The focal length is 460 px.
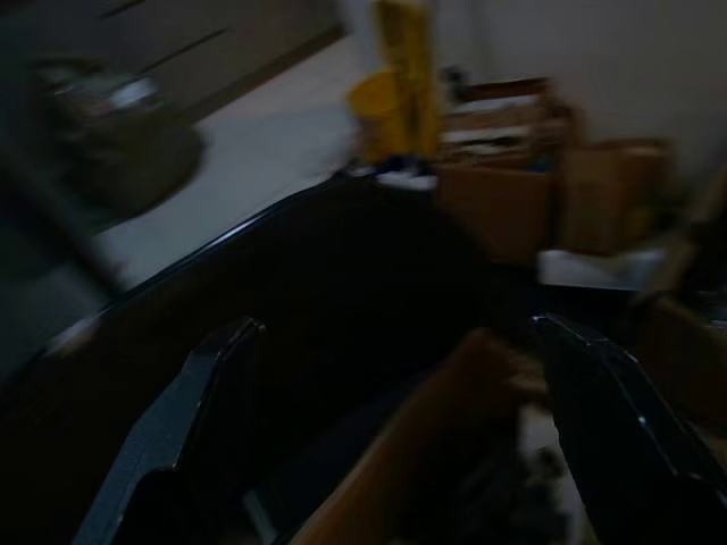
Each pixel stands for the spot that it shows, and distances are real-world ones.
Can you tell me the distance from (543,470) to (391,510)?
0.133 m

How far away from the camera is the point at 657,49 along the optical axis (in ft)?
2.803

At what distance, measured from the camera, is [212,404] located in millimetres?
78

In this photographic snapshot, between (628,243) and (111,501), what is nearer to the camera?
(111,501)

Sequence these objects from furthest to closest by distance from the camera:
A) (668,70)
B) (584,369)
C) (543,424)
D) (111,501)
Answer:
(668,70) > (543,424) > (584,369) > (111,501)

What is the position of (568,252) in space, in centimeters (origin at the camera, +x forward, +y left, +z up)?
(98.3, -42.1, 3.8)

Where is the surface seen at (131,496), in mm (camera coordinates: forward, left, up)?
(62, 32, -31)

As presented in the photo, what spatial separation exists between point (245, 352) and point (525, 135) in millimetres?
947

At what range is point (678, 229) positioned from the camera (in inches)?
29.13

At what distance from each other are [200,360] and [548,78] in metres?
1.090

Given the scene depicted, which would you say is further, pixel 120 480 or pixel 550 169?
pixel 550 169

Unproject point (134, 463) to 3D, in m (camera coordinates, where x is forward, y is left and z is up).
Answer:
(0.066, 0.034, -0.028)

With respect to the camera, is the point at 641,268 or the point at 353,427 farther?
the point at 641,268

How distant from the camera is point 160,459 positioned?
0.220ft

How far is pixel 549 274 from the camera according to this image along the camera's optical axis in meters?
1.025

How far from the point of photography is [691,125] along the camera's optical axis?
888mm

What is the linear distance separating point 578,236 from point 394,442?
725mm

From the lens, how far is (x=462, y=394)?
42.5 centimetres

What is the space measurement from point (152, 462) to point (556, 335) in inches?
3.17

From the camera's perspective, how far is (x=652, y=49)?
85.9 cm

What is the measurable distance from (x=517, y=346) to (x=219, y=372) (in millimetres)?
379

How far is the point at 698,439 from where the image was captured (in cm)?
6.9

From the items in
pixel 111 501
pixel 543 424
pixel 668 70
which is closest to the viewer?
pixel 111 501
